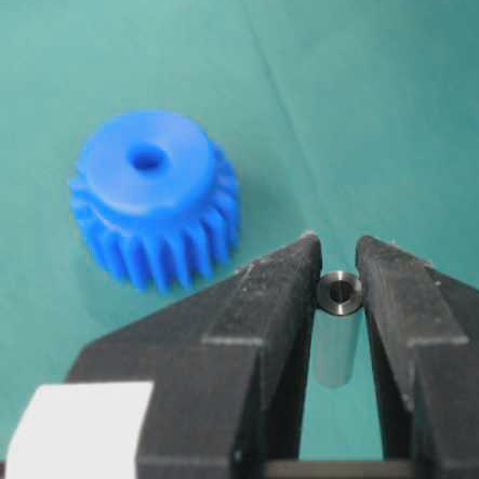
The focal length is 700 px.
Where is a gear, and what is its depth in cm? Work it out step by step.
Location: (155, 187)
Endpoints: (114, 119), (195, 272)
Apparent span = sqrt((195 - 114)^2 + (272 - 119)^2) = 173 px
Physical span: about 6.8 cm
Depth = focal length * physical span / apparent span = 700 * 6.8 / 173 = 27.5 cm
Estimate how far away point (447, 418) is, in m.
0.076
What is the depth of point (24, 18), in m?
0.371
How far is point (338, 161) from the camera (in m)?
0.332
